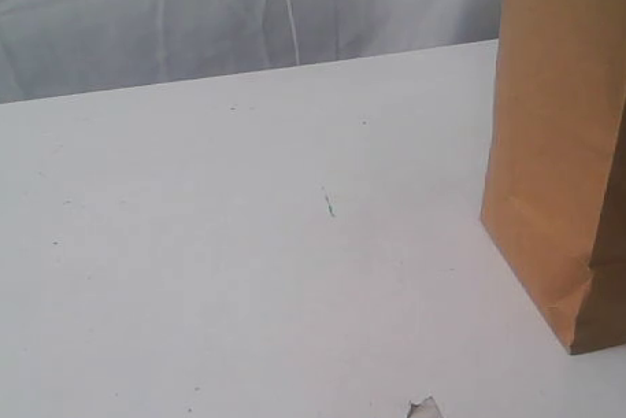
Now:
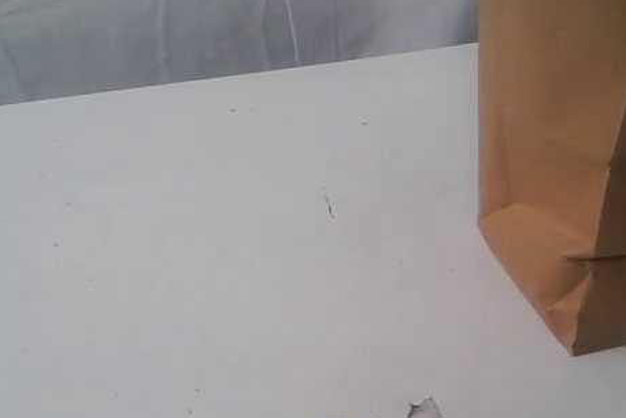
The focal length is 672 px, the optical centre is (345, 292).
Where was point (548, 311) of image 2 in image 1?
[549, 309]
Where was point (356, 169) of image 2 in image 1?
[356, 168]
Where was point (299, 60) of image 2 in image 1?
[299, 60]
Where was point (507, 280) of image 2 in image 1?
[507, 279]
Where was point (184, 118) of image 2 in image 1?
[183, 117]
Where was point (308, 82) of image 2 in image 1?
[308, 82]
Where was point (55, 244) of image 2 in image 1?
[54, 243]
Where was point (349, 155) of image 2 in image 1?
[349, 154]
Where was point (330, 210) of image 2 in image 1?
[330, 209]
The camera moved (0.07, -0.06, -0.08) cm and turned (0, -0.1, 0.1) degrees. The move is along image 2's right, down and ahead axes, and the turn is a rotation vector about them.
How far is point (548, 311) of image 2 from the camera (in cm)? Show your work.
In image 1: (549, 309)
Lens distortion: small
With the camera's turn undone = (549, 309) rotated by (0, 0.1, -0.1) degrees = (550, 309)
Disparity in x = 550 - 548 = 2 px, too small to triangulate
Depth by eye: about 41.9 cm
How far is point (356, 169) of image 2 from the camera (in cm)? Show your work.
In image 1: (356, 168)
Lens distortion: small
With the camera's turn undone = (356, 168) rotated by (0, 0.1, -0.1) degrees = (357, 168)
Disparity in x = 357 - 356 = 1 px, too small to triangulate
Depth by eye: about 58.0 cm
